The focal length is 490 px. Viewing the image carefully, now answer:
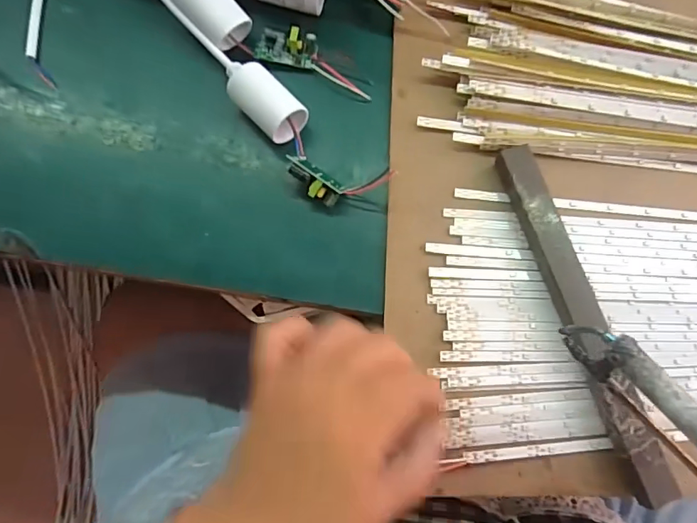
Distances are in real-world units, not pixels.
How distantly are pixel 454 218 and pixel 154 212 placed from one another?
0.18 meters

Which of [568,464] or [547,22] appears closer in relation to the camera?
[568,464]

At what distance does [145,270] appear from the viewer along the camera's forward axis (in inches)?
12.15

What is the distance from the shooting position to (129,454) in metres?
0.43

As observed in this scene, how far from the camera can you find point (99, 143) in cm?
32.8

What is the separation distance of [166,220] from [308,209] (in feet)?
0.28

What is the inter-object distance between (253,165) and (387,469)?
0.20 meters

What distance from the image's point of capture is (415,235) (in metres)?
0.30

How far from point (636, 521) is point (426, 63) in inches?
15.89

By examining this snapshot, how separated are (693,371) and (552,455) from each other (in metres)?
0.10

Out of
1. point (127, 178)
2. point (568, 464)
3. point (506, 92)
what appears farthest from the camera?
point (127, 178)

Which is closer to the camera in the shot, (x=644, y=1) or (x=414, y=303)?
(x=414, y=303)

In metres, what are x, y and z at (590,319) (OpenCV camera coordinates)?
(0.142, 0.034, 0.267)

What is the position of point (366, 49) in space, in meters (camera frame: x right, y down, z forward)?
(0.015, -0.143, 0.333)

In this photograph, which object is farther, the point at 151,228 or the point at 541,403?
the point at 151,228

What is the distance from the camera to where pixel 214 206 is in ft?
1.03

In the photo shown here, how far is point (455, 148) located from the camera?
0.31 meters

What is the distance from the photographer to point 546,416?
27.1 cm

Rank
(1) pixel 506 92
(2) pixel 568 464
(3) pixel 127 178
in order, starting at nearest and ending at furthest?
1. (2) pixel 568 464
2. (1) pixel 506 92
3. (3) pixel 127 178

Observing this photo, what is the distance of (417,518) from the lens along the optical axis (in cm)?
31.5

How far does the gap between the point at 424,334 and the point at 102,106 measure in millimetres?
249

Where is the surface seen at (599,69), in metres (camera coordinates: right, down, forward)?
(0.166, -0.127, 0.304)

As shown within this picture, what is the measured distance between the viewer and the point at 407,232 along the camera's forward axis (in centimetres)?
30.0
